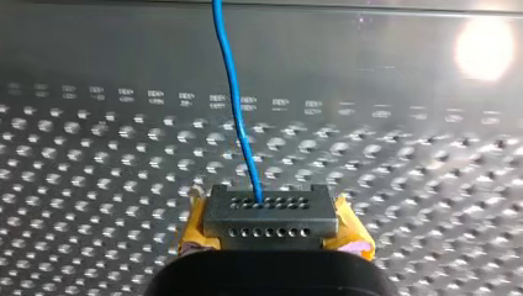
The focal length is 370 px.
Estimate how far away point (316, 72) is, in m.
0.217
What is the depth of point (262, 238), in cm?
11.6
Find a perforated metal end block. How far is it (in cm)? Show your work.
Pixel: (285, 223)
Endpoints: (204, 217), (336, 217)
Apparent size = 336 - 204 = 132 px
True size ≈ 4.1 cm
Depth = focal length · true size / apparent size = 370 · 4.1 / 132 = 11.5 cm
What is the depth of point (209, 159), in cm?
24.7
